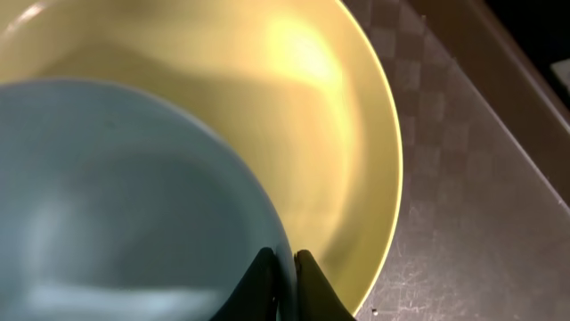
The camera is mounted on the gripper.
distance camera point 370,115
[millimetres]
=> 118 millimeters
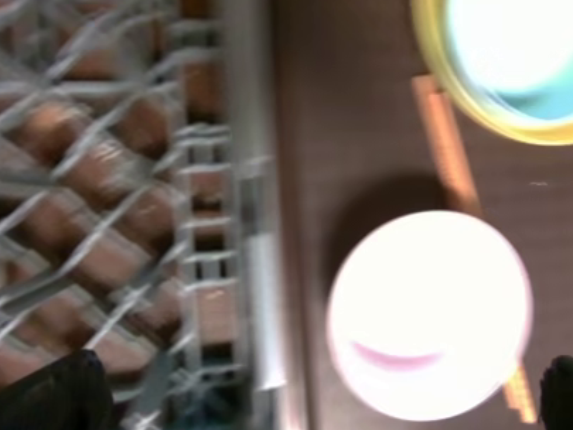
distance camera point 534,115
[millimetres]
=> 298 millimeters
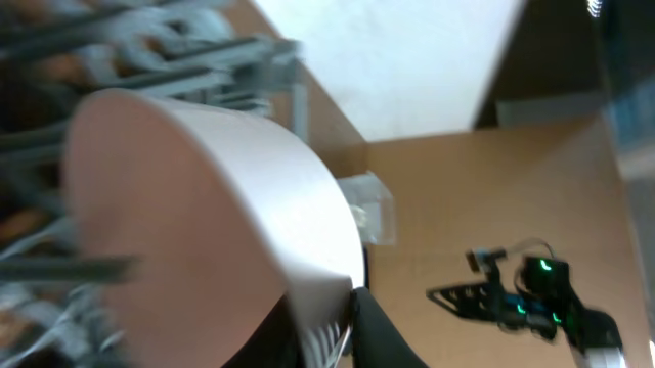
distance camera point 172,56
[millimetres]
=> 266 millimeters
